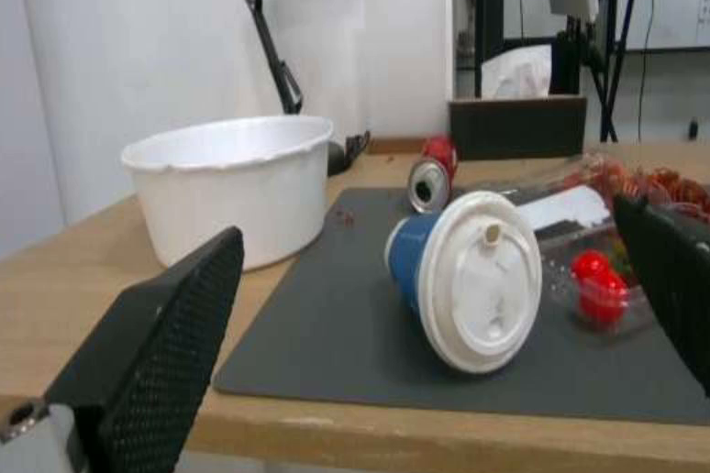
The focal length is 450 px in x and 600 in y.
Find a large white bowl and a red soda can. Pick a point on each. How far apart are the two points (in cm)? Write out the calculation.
Large white bowl: pixel (251, 174), depth ≈ 41.2 cm
Red soda can: pixel (429, 188), depth ≈ 55.0 cm
Gap in the image plane ≈ 17.7 cm
Depth gap = 55.0 − 41.2 = 13.8 cm
Straight-line distance = √(gap in the image plane² + depth gap²) = √(17.7² + 13.8²) = 22.4 cm
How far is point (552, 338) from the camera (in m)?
0.325
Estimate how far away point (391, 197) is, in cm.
62.7
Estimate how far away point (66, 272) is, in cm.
47.1
